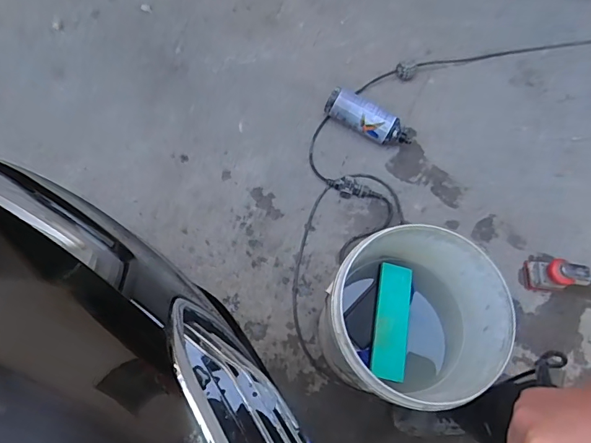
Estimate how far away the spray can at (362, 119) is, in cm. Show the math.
Endpoints: (328, 97), (410, 142)
True size ≈ 27.6 cm
Size in the image = √((410 - 328)² + (142 - 97)²) = 94 px
Focal length ≈ 430 px
Depth = focal length · true size / size in the image = 430 · 27.6 / 94 = 126.3 cm
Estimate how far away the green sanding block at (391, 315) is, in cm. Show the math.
Endpoints: (397, 265), (386, 380)
True size ≈ 23.9 cm
Size in the image = √((397 - 386)² + (380 - 265)²) = 116 px
Depth = focal length · true size / size in the image = 430 · 23.9 / 116 = 88.6 cm
